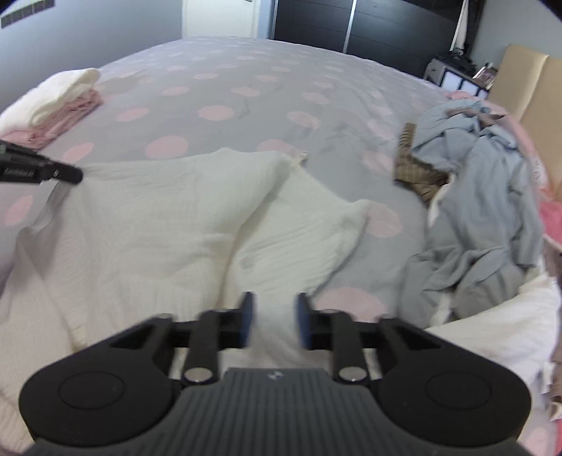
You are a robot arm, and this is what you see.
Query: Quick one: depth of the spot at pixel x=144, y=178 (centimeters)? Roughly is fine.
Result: The spot at pixel x=144, y=178 sits about 26 centimeters away.
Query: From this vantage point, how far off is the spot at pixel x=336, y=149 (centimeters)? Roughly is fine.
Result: 41 centimeters, roughly.
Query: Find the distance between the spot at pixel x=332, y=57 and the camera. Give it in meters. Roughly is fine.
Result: Somewhere near 1.02 meters.
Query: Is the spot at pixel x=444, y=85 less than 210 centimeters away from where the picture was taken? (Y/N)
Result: Y.
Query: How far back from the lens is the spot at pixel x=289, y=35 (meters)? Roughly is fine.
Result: Its depth is about 1.88 meters.
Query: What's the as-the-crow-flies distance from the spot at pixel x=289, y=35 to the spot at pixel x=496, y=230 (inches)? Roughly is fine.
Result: 98 inches
